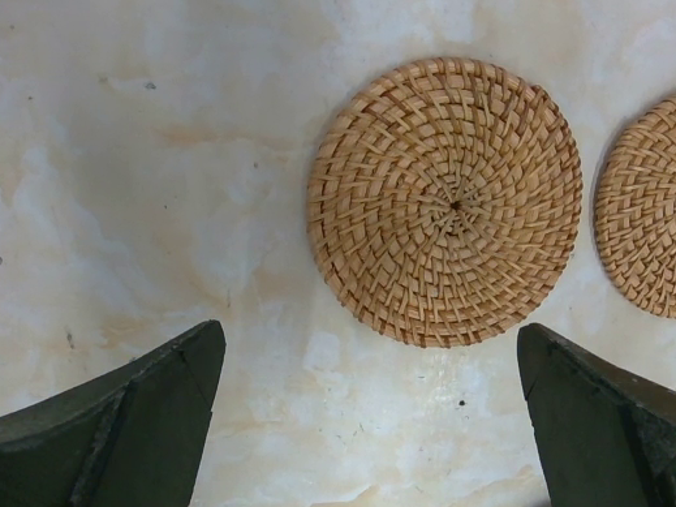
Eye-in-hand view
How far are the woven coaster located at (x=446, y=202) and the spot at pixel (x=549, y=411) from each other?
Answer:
about 8.8 centimeters
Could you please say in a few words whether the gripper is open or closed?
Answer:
Open
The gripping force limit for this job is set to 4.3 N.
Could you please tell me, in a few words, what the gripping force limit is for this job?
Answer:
4.3 N
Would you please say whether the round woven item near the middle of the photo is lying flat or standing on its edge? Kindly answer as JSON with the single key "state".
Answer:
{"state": "lying flat"}
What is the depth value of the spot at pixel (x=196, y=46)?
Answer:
about 16.9 centimeters
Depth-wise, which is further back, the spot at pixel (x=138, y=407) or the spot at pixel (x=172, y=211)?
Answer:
the spot at pixel (x=172, y=211)
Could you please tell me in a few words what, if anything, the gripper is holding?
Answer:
Nothing
